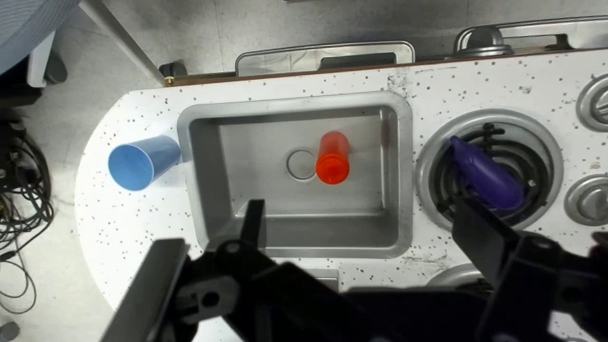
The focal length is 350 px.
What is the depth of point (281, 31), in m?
0.86
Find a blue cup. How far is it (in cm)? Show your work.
Position in the image: (140, 159)
Endpoints: (139, 140), (150, 183)
Span in the image = sqrt((150 - 139)^2 + (183 - 140)^2) = 44 px
Physical span ≈ 4.2 cm
Depth = focal length * physical span / span in the image = 350 * 4.2 / 44 = 33.4 cm
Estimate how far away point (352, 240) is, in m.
0.38
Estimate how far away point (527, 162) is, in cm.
31.2
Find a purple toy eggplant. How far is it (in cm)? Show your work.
Position in the image: (497, 186)
Endpoints: (453, 148), (519, 207)
Span in the image = sqrt((519 - 453)^2 + (207 - 148)^2) = 89 px
Physical span ≈ 7.5 cm
Depth = focal length * physical span / span in the image = 350 * 7.5 / 89 = 29.5 cm
